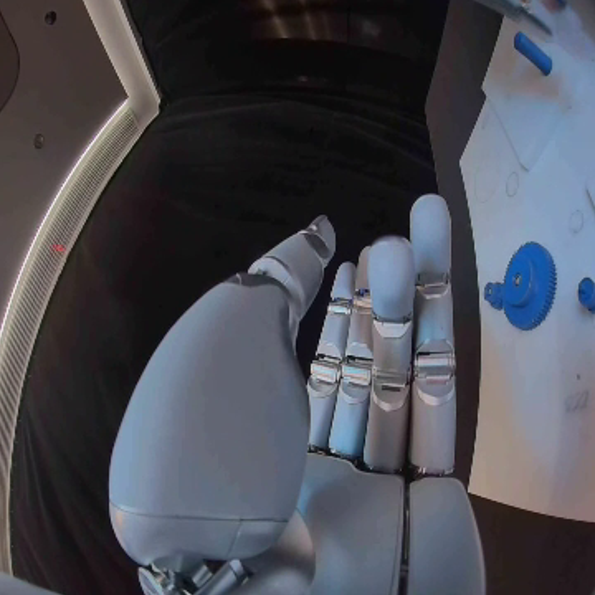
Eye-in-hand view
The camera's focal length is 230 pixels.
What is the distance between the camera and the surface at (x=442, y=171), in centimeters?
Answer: 36.3 centimeters
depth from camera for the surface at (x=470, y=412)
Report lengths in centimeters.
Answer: 20.3 centimeters
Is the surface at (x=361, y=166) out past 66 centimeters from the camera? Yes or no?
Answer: yes
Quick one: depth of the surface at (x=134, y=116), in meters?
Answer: 1.211 meters
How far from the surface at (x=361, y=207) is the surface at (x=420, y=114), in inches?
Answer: 26.0 inches
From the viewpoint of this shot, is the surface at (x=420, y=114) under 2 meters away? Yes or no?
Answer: yes
